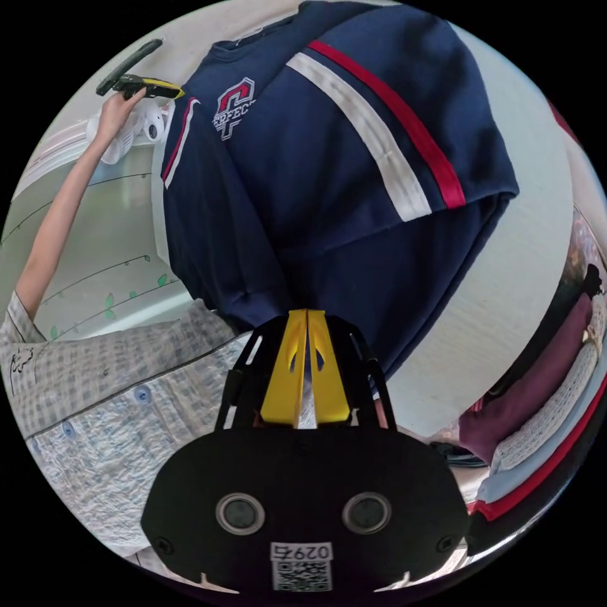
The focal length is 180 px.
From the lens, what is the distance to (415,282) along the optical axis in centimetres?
10.6

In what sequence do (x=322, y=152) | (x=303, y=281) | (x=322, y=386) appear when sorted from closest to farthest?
1. (x=322, y=386)
2. (x=322, y=152)
3. (x=303, y=281)

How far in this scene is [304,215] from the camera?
129 millimetres

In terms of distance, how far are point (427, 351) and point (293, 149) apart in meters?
0.198

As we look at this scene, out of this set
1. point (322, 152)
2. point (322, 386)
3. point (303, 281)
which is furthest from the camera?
point (303, 281)

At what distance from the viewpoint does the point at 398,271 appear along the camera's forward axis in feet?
0.367

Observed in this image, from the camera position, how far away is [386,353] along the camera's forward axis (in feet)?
0.450

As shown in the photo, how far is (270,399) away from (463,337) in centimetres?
14.7

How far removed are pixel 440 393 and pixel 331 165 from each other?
0.217 m

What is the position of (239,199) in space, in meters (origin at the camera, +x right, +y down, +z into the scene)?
(-0.066, -0.109, 0.152)

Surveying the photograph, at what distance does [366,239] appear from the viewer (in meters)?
0.116

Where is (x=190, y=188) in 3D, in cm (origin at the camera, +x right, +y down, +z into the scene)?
(-16.9, -17.6, 19.5)

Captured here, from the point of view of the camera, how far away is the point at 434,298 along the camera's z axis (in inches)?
3.90

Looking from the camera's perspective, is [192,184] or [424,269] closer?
[424,269]

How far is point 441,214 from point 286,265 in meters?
0.128

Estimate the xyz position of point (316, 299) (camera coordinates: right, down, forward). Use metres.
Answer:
(0.010, -0.008, 0.158)

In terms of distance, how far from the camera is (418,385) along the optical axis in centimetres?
14.2

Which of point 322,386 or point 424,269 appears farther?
point 424,269

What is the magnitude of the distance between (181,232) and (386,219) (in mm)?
312

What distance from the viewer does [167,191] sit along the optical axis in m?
0.241

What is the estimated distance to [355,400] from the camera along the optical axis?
6.3 cm

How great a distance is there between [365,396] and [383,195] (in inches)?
4.23

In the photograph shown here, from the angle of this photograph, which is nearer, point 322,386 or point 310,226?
point 322,386
